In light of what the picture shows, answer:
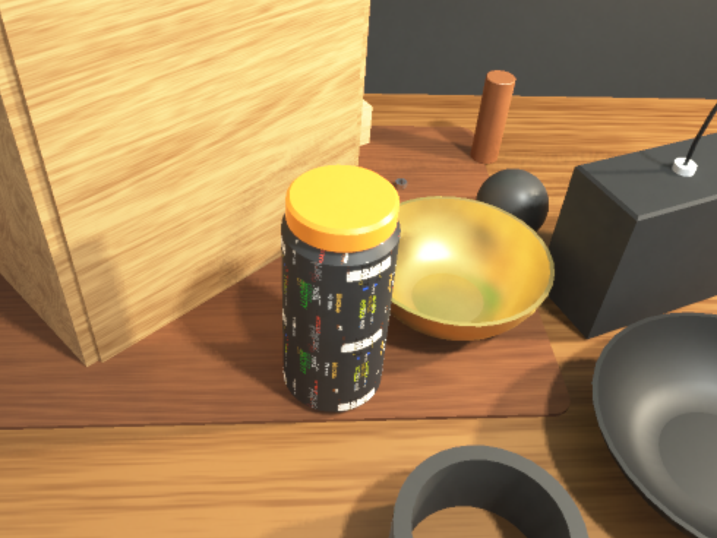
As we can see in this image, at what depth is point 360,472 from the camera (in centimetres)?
40.8

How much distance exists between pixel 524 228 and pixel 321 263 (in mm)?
214

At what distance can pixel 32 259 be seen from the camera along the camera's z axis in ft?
1.365

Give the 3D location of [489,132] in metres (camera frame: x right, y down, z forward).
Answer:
(0.116, -0.121, 0.622)

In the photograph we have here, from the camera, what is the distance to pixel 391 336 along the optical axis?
48.3 cm

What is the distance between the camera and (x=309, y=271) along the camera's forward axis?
353mm

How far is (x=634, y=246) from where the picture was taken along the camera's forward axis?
1.439 feet

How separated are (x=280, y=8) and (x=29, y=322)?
267 millimetres

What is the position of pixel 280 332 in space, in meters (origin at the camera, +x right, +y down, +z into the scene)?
(-0.054, 0.043, 0.479)

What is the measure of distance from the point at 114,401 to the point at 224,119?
18.6cm

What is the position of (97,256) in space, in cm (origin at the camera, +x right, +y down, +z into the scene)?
(-15.1, -0.7, 40.2)

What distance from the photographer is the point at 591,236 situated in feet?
1.516

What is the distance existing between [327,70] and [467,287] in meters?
0.185

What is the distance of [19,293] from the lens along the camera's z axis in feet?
1.602

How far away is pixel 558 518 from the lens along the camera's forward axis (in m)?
0.350

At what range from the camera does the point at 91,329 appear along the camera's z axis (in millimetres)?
431
